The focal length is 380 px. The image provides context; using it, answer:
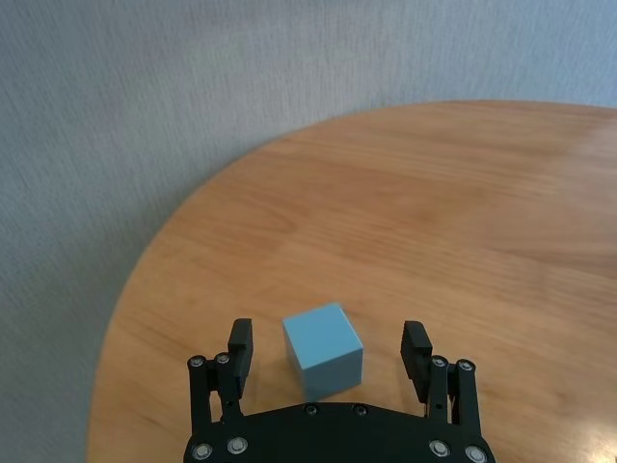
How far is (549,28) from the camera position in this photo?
2.034 feet

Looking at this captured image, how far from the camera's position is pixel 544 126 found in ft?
1.317

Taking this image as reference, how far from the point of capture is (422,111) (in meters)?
0.456

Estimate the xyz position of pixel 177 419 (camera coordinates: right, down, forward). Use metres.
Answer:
(-0.060, 0.088, 0.179)

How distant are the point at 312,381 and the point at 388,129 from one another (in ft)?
1.060

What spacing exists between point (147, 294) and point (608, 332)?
0.887ft

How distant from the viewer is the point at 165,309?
235 mm

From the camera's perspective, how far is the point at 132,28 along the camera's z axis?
0.301m

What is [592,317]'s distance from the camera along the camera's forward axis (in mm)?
209

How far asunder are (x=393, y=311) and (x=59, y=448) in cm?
48.5

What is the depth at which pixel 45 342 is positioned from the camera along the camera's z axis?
38.9cm

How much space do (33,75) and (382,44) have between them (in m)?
0.355

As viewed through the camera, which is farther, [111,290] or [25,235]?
[111,290]

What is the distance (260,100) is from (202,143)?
0.075 meters

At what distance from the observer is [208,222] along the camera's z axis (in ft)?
1.003

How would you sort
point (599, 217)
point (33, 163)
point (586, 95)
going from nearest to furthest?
point (599, 217), point (33, 163), point (586, 95)

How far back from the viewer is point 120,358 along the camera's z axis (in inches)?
8.23

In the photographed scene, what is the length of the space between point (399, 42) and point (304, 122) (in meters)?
0.158

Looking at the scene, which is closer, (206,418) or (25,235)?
(206,418)

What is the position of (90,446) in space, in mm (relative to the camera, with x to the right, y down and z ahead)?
(-98, 97, 172)

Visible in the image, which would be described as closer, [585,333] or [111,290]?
[585,333]

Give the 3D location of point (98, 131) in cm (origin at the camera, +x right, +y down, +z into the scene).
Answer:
(-17.7, -8.9, 32.4)

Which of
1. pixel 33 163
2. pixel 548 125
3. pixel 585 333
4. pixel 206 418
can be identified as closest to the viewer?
pixel 206 418
